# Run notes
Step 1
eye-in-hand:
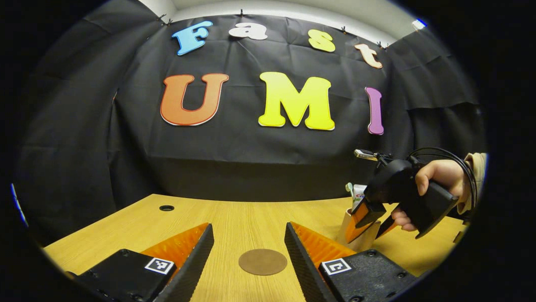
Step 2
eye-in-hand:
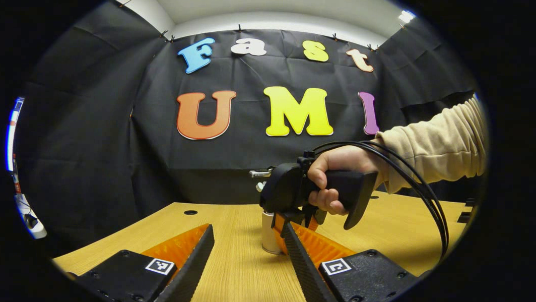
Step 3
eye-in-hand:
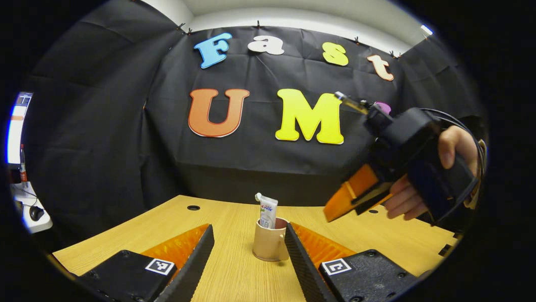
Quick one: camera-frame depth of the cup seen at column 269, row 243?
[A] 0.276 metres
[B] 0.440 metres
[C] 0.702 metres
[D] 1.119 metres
A
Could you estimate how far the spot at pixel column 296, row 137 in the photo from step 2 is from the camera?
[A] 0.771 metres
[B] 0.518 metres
A
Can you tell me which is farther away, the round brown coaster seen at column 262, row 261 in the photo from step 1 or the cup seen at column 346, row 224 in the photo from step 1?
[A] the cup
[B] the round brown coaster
A
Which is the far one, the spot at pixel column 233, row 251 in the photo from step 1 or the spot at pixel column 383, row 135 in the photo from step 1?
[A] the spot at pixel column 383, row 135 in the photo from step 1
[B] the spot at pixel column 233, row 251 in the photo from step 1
A
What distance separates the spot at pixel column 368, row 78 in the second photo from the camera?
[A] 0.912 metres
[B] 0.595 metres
A
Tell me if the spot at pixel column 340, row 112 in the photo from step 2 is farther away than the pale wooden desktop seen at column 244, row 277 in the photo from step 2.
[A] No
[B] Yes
B
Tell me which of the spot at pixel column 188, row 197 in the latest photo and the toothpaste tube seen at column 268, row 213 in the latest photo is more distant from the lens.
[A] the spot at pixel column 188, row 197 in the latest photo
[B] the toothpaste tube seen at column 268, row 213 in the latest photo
A
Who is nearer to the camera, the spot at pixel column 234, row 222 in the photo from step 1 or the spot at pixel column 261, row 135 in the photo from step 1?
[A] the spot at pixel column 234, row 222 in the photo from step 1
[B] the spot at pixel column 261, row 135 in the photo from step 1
A
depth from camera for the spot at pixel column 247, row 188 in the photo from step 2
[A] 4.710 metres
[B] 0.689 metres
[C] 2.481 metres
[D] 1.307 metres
B
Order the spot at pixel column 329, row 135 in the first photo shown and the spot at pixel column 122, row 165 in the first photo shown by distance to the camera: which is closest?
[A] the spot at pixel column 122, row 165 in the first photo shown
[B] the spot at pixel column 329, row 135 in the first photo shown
A
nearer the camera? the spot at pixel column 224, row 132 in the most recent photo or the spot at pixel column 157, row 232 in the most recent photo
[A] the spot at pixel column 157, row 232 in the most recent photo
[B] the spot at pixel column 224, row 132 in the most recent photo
A
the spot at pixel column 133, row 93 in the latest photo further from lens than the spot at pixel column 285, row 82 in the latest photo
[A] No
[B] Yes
A
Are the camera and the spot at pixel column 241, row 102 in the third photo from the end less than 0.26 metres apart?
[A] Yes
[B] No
B
